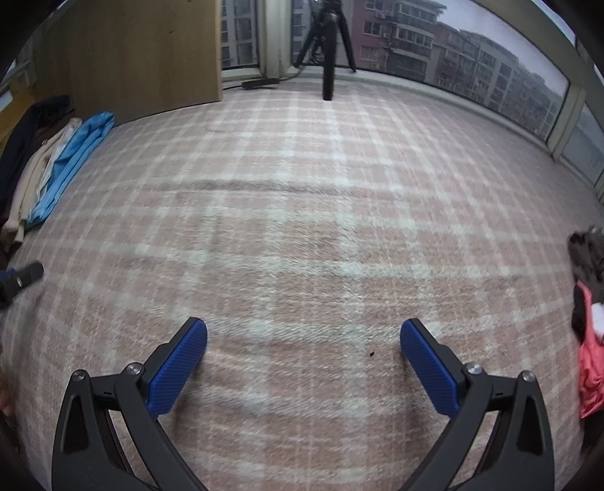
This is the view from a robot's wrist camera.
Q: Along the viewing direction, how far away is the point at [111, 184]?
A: Its depth is about 20.9 centimetres.
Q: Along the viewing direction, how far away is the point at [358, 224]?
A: Its depth is about 17.8 centimetres.
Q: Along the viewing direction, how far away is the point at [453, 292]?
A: Its depth is about 14.6 centimetres.
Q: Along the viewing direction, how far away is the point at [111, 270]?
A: Its depth is about 14.2 centimetres.
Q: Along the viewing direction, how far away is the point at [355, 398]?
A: Its depth is about 10.5 centimetres.
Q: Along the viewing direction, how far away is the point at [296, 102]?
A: Its depth is about 32.9 centimetres.
